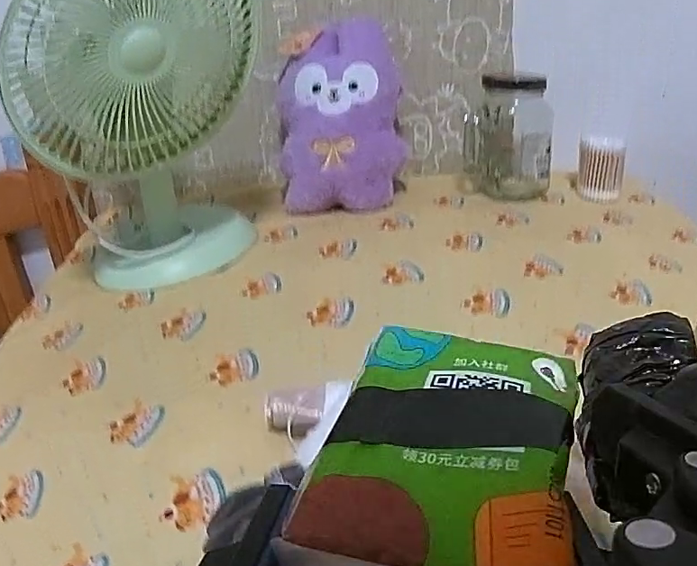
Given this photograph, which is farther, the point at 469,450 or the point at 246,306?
the point at 246,306

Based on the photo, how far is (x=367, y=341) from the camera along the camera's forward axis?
1.242 feet

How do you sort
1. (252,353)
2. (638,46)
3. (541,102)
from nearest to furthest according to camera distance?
(252,353), (541,102), (638,46)

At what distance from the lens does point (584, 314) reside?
380 millimetres

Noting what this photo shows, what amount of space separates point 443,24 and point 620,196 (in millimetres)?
303

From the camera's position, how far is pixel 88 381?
367 mm

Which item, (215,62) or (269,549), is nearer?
(269,549)

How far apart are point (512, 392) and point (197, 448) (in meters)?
0.231

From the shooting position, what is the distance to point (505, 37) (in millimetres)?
637

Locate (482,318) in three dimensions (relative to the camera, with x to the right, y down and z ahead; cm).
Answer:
(9.6, 2.5, 38.9)

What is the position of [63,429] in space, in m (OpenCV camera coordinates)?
(-0.190, 0.089, 0.322)

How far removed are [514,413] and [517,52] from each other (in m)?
0.652

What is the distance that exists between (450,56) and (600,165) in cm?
22.8

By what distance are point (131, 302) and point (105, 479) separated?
0.721ft

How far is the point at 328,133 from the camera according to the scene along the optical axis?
580mm

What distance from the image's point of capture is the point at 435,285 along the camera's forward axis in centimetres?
43.9

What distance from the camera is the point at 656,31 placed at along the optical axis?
62.5 cm

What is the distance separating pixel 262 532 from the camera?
0.094 meters

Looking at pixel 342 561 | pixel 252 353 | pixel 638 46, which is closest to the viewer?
pixel 342 561

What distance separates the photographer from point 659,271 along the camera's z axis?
43.2cm

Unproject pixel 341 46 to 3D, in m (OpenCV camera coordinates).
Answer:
(-0.014, -0.274, 0.601)

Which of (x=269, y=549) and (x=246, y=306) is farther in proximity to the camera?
(x=246, y=306)

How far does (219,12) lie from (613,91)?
1.739 feet
